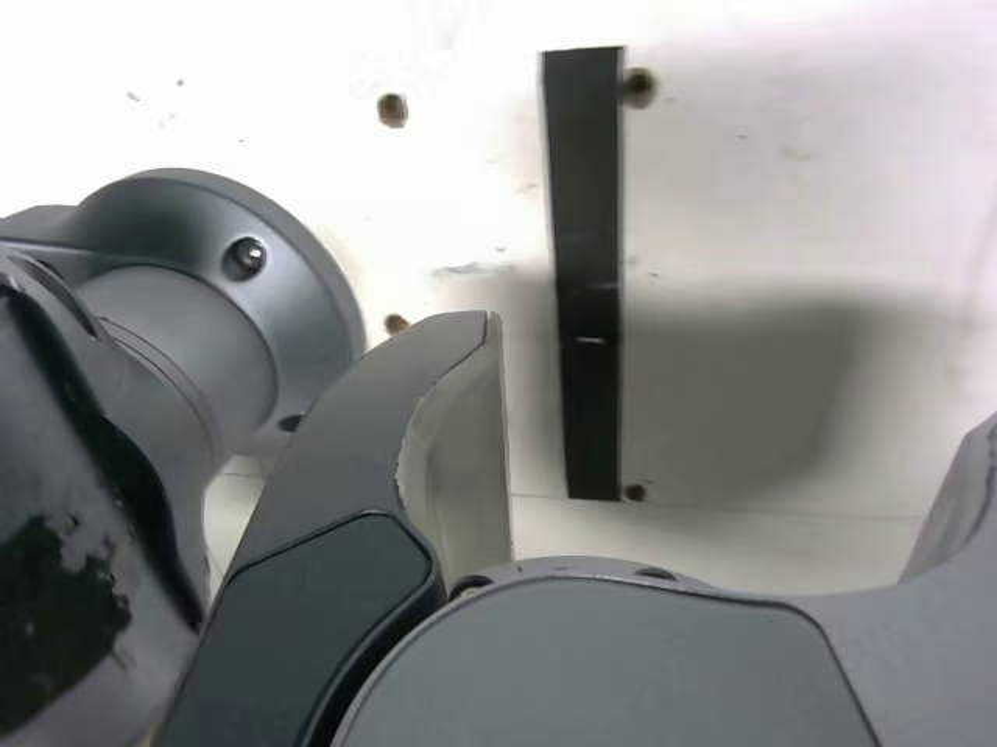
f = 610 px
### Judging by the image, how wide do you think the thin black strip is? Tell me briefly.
18 millimeters or so.

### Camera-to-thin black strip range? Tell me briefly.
About 149 millimeters from the camera.

